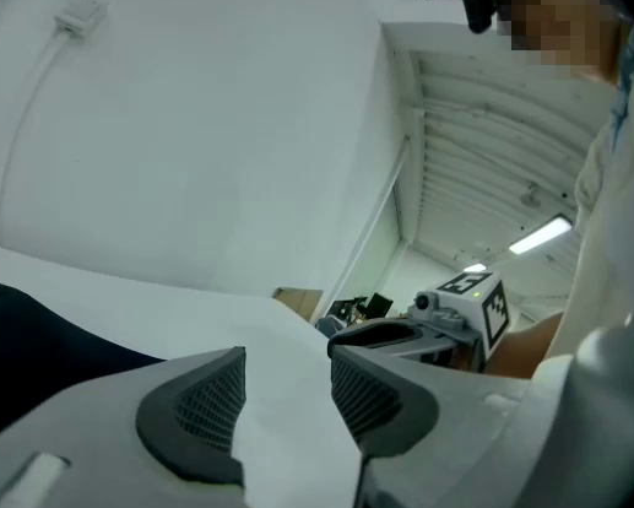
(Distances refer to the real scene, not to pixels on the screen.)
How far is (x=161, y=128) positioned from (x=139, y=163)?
101 mm

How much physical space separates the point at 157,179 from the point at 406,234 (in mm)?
4690

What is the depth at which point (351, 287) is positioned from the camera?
2.91 metres

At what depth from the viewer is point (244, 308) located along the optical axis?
0.50 m

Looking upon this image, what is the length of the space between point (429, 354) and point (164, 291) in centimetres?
50.0

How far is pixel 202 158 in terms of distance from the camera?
41.7 cm

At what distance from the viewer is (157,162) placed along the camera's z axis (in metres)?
0.33

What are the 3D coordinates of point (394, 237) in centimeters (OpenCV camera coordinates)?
(164.7, -35.3, 385.0)

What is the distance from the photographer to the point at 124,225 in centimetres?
31.2

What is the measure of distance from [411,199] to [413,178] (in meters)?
0.58

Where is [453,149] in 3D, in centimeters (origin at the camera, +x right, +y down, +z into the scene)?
(152.8, -114.6, 168.8)

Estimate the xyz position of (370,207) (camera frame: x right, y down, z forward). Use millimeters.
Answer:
(481, -406, 1609)

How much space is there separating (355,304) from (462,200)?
240.6 cm

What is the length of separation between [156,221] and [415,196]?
316.2 centimetres

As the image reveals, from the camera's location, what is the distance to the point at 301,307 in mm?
1254

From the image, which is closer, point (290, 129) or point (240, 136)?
point (240, 136)

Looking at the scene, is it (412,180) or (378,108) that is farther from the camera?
(412,180)

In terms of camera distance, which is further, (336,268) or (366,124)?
(336,268)

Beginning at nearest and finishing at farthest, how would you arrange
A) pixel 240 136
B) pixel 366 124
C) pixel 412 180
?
pixel 240 136, pixel 366 124, pixel 412 180

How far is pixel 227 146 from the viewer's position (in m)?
0.46

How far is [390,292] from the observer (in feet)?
14.06

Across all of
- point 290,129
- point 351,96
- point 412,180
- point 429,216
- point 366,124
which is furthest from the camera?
point 429,216

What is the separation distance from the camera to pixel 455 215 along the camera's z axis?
2.79 meters
